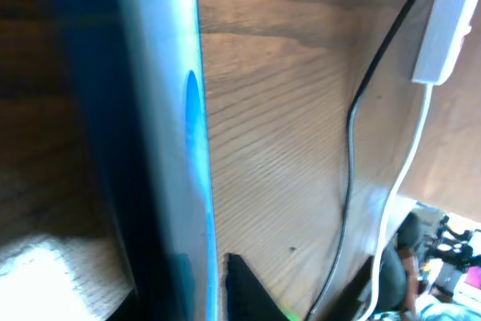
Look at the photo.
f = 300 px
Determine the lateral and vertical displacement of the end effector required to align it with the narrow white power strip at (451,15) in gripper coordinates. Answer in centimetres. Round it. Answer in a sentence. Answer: To line the gripper up with the narrow white power strip at (451,15) in its own frame, it should move 23 centimetres right and 8 centimetres up.
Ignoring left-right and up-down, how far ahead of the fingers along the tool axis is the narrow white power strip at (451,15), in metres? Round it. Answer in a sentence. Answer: The narrow white power strip at (451,15) lies ahead of the gripper tips, along the gripper axis, by 0.23 metres.
